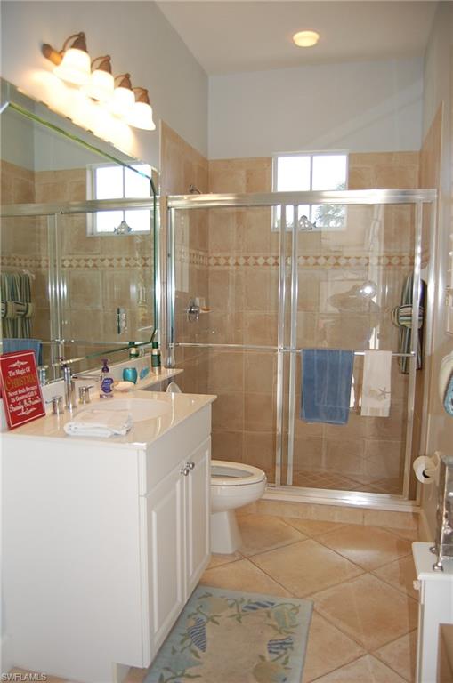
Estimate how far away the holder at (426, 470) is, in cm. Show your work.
Endpoints: (426, 455), (426, 484)
True size ≈ 13.0 cm
Size in pixels = 484 - 455 = 29 px
Focal length ≈ 510 px
Distance = focal length * true size / size in pixels = 510 * 13.0 / 29 = 228.6 cm
